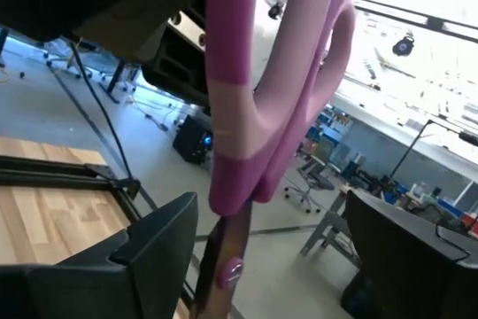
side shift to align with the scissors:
left 8 mm
